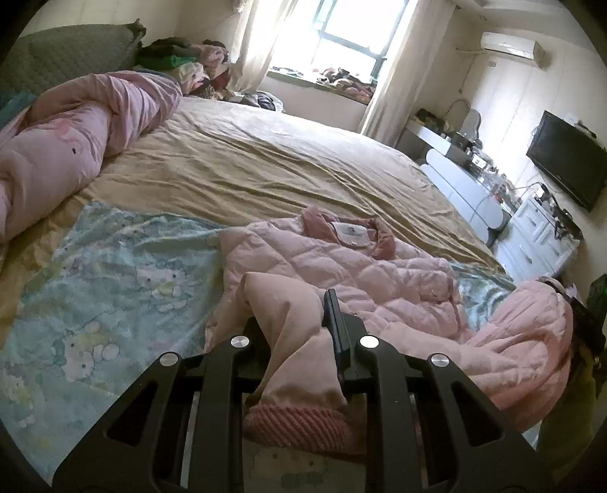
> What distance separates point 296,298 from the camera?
99 mm
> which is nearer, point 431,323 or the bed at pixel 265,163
Point 431,323
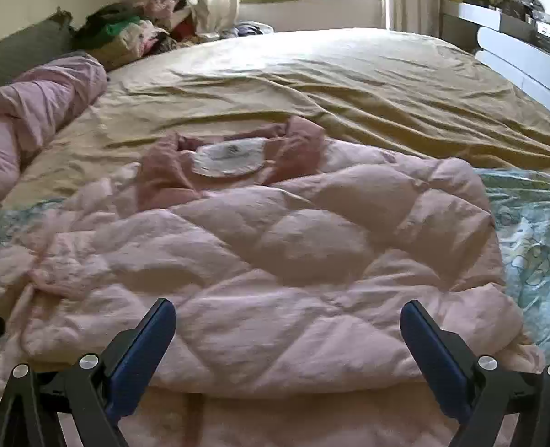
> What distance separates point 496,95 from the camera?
470 mm
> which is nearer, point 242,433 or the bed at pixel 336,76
Point 242,433
